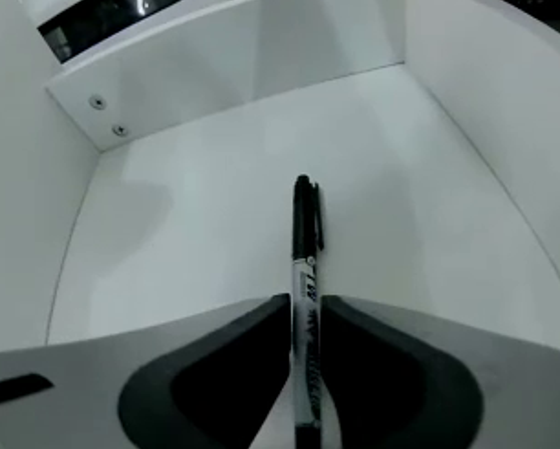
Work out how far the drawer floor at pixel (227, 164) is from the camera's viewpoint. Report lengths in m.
About 0.185m

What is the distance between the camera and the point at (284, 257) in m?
About 0.144m

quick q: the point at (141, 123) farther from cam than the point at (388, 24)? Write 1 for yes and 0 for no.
1

